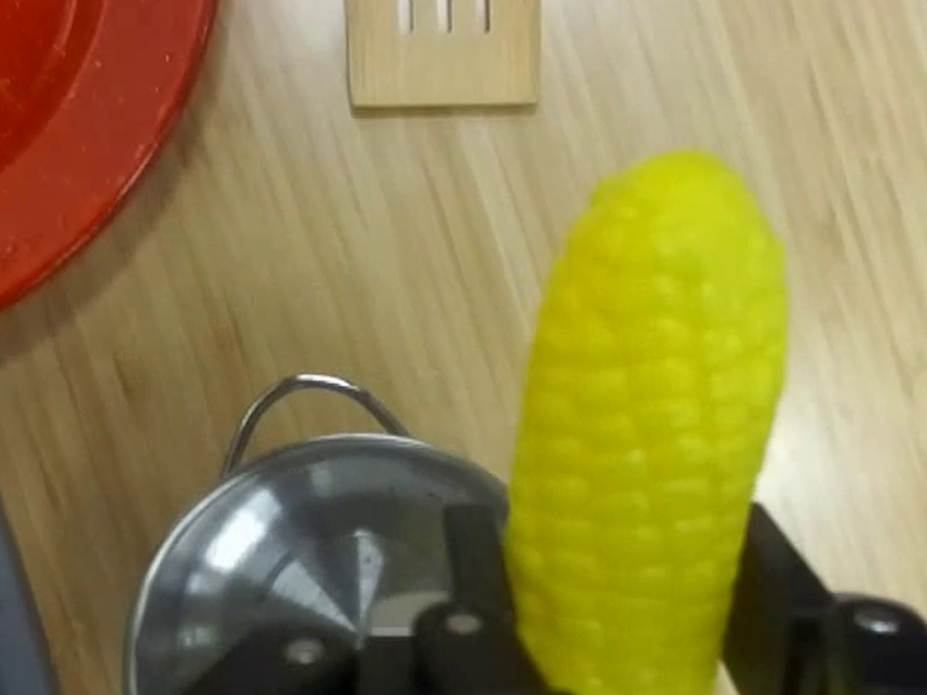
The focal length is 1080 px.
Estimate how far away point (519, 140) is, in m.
0.327
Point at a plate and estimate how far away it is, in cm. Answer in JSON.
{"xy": [68, 146], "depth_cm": 30.8}
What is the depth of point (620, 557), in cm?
14.5
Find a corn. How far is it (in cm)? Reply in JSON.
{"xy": [647, 451], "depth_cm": 14.0}
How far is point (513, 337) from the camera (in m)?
0.328
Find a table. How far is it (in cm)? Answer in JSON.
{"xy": [303, 247], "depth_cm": 32.5}
